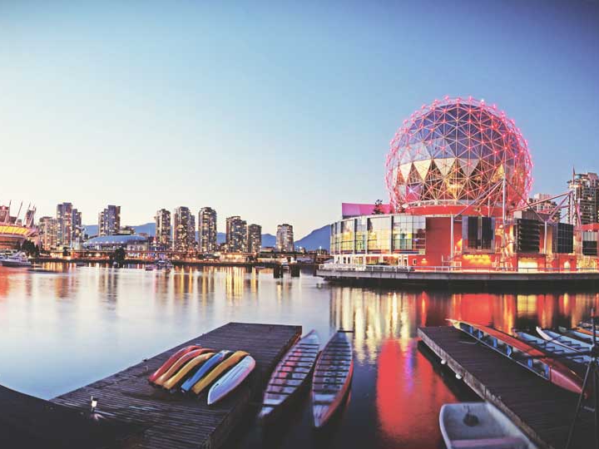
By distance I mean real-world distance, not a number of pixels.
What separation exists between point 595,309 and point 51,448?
46.3 meters

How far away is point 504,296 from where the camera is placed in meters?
53.2

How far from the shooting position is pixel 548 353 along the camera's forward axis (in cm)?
1670

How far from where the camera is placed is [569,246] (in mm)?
80486

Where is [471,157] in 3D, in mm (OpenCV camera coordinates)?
(26410, -10345, 77477)

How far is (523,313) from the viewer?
38.9m

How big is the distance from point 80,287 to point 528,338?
2159 inches

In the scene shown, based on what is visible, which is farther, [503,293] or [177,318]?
[503,293]

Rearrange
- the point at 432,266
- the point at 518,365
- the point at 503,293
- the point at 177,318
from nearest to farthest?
the point at 518,365
the point at 177,318
the point at 503,293
the point at 432,266

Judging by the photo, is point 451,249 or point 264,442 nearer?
point 264,442

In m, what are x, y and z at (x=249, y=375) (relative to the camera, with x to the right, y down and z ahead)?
(-1.47, 4.37, 14.01)

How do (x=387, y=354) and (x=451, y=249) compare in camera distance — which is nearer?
(x=387, y=354)

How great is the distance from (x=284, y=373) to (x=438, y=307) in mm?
29434

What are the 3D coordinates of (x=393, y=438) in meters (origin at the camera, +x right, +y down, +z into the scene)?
(2.35, 5.43, 12.53)

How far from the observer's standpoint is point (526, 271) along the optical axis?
213 feet

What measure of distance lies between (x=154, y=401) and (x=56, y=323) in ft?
74.0

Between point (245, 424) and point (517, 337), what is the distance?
13922 millimetres

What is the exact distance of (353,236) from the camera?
8010 cm

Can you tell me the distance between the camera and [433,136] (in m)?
79.6

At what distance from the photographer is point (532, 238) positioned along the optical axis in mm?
74240

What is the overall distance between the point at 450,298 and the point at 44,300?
38646mm

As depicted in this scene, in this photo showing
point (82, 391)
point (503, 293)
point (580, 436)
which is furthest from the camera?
point (503, 293)

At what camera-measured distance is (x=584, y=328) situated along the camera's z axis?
85.1 feet
